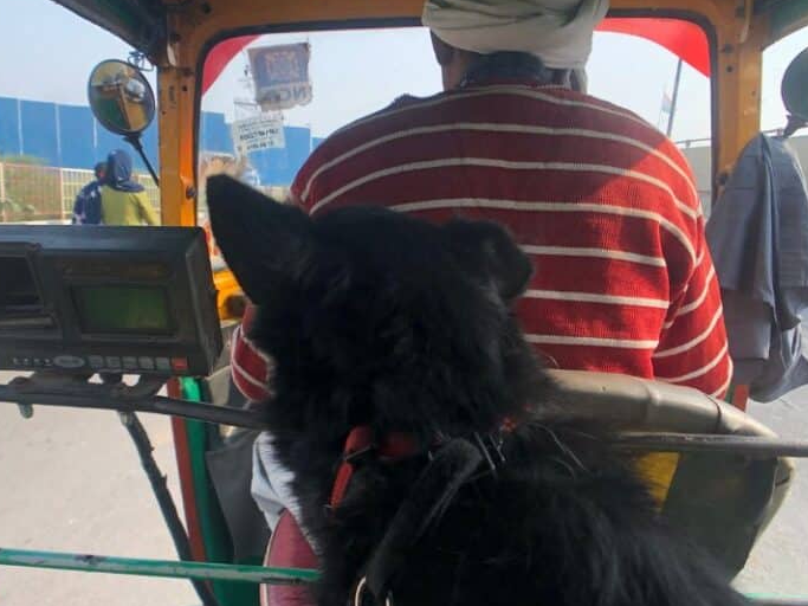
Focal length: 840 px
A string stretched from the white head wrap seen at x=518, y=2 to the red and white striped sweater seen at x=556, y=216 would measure 9.5 in.
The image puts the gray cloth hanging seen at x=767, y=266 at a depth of 46.7 in.
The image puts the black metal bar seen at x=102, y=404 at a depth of 32.9 in.
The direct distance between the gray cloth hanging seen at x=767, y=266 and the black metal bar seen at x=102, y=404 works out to 36.1 in.
